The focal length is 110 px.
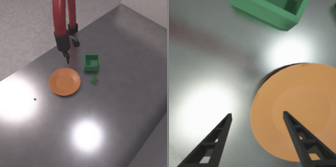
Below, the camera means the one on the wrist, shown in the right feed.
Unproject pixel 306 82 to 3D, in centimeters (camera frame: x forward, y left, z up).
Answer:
(21.8, -10.4, 0.1)

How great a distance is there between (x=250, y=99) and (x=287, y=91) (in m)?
0.075

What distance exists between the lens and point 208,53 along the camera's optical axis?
0.710 ft

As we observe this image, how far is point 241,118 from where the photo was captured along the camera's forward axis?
0.812 feet

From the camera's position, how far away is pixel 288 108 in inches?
9.24

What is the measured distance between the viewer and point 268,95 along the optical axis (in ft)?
0.723

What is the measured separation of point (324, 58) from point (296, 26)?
8.0cm

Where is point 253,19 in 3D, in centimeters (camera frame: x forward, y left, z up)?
(20.1, -0.1, 11.2)

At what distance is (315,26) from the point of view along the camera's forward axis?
0.201 meters

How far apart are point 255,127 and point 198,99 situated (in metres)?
0.133

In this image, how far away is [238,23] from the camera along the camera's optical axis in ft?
0.665

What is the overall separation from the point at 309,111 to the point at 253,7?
0.217 m

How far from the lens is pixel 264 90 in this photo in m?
0.212

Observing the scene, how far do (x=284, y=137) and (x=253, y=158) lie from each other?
0.304 ft

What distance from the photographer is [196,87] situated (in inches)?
9.17

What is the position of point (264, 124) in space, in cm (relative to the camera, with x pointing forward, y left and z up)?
(23.6, -2.4, -8.5)

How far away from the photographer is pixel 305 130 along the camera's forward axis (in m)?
0.092
